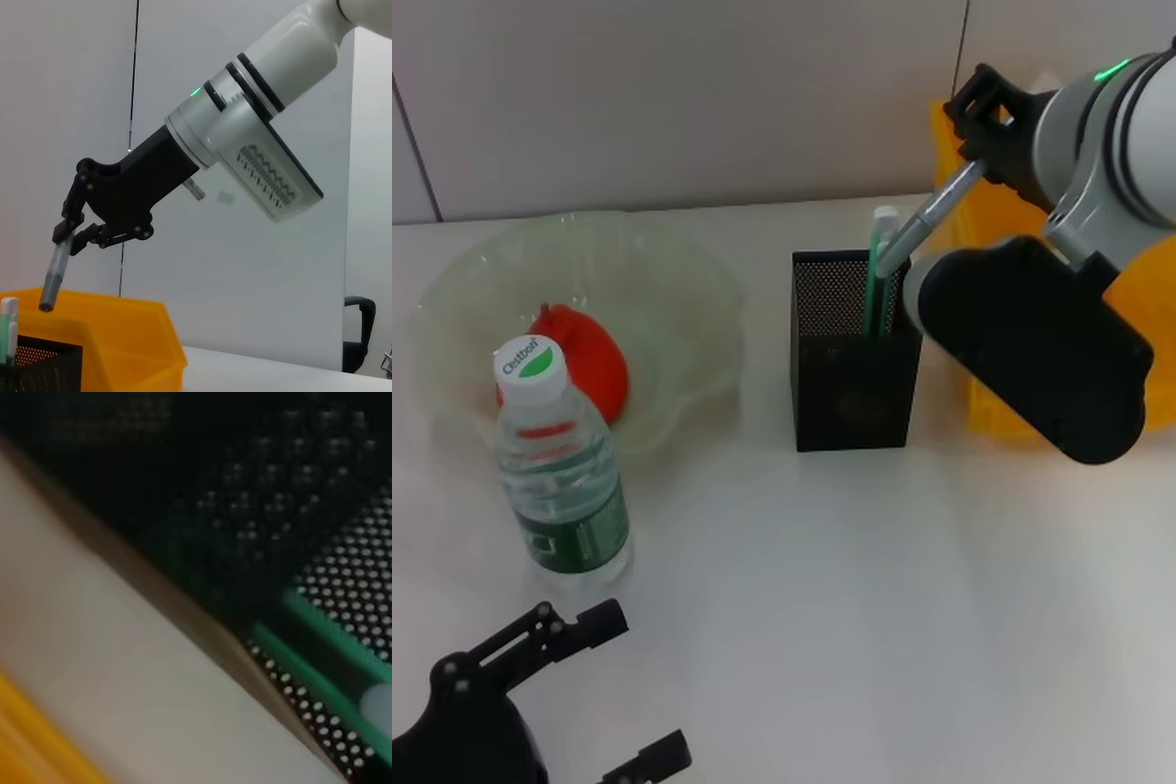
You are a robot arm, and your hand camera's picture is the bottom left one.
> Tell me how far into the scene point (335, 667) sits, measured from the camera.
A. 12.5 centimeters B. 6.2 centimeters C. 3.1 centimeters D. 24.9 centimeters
D.
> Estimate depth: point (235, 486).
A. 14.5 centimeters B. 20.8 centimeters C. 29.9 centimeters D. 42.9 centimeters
B.
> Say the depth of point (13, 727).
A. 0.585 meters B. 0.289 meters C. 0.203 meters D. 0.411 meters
C.
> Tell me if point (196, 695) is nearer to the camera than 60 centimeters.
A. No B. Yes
B.
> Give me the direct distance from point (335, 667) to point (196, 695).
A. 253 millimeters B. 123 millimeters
B.
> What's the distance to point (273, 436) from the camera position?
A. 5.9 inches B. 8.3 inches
B.
